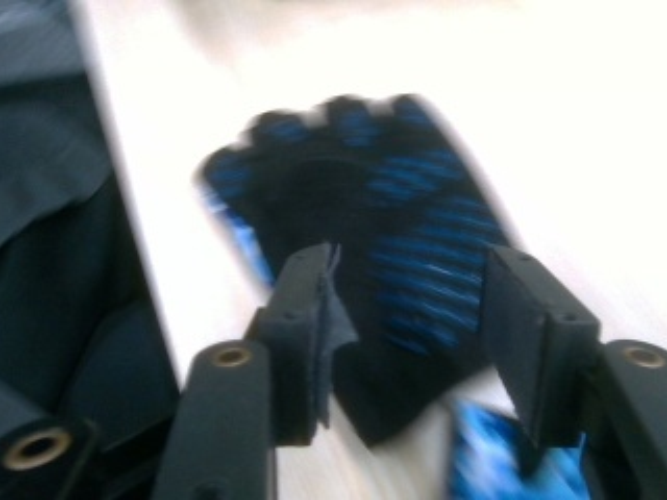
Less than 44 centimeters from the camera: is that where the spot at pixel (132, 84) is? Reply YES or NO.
YES.
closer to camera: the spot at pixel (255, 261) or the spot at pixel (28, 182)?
The spot at pixel (255, 261).
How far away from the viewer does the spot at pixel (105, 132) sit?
31.7 centimeters.
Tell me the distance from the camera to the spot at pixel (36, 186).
28.6 centimeters.
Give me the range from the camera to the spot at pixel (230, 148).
17.2 centimeters.
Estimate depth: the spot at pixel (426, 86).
18.3 centimeters.
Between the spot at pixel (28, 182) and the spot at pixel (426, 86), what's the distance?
24.6 centimeters.
